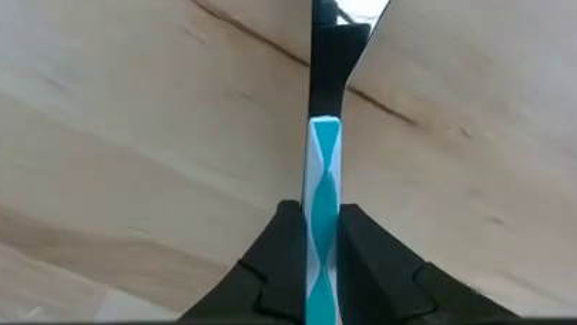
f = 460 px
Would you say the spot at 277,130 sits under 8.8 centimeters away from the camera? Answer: Nope
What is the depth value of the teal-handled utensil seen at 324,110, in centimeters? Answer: Approx. 9.5 centimeters
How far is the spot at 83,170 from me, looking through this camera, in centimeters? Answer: Approx. 12.0 centimeters
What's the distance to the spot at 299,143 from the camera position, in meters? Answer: Approx. 0.116 meters
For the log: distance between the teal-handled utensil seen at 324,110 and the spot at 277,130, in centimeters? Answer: Approx. 2.3 centimeters
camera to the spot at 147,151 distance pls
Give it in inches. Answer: Approx. 4.6 inches
